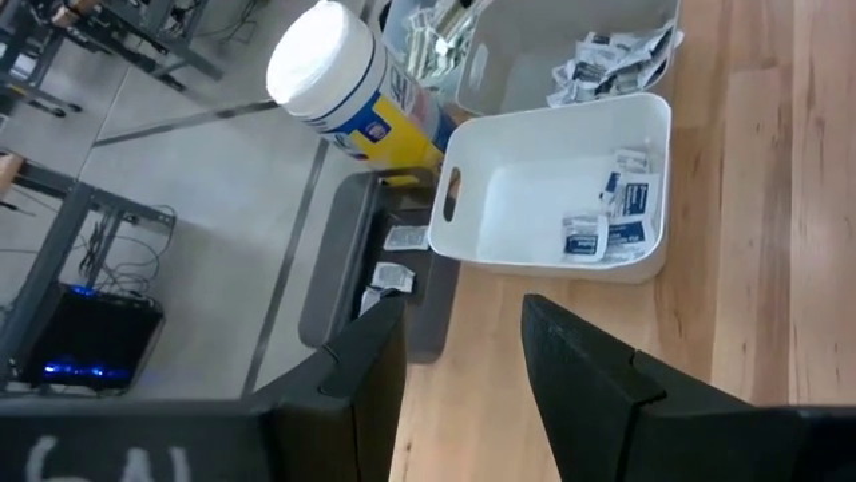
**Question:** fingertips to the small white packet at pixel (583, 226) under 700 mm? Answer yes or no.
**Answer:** Yes

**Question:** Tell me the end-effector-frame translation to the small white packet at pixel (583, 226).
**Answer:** 128 mm to the right, 63 mm down and 279 mm forward

